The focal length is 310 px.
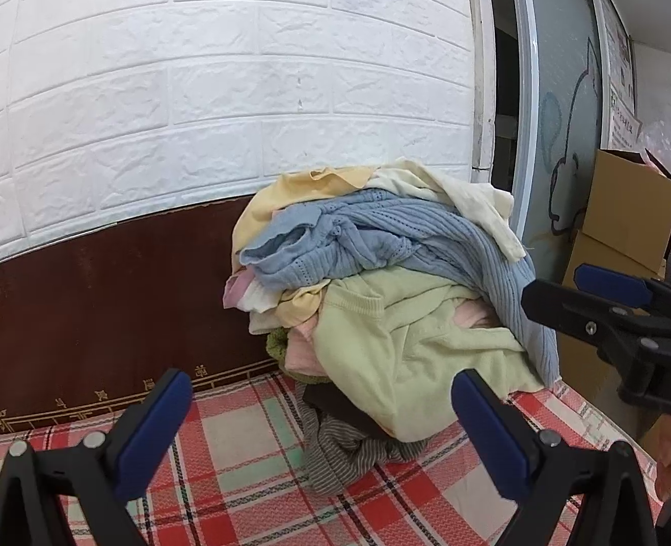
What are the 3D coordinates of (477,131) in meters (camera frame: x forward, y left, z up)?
(0.484, -0.258, 0.255)

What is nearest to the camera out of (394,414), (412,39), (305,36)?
(394,414)

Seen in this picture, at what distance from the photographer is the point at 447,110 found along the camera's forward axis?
44.1 cm

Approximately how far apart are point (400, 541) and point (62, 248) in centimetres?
43.7

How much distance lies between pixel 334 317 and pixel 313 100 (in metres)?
0.258

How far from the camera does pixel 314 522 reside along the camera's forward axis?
223 millimetres

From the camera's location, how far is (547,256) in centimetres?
82.5

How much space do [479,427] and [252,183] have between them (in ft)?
1.077

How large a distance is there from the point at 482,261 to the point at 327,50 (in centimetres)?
30.2

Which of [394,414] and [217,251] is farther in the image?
[217,251]

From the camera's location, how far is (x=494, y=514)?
0.703 feet

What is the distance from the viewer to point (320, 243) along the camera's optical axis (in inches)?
10.45

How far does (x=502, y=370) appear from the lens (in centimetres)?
31.3

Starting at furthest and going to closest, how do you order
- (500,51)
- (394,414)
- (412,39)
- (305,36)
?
(500,51) > (412,39) > (305,36) > (394,414)

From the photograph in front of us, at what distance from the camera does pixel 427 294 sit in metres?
0.301

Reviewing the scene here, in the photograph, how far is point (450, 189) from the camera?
11.52 inches

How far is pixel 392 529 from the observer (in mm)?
216

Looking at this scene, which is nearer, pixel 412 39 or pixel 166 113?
pixel 166 113

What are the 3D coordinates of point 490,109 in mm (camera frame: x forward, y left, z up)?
(465, -284, 298)

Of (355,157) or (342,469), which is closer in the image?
(342,469)

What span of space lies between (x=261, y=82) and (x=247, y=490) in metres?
0.428

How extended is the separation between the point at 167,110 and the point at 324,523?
431mm

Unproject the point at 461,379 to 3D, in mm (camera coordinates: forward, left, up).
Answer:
(103, -46, -38)
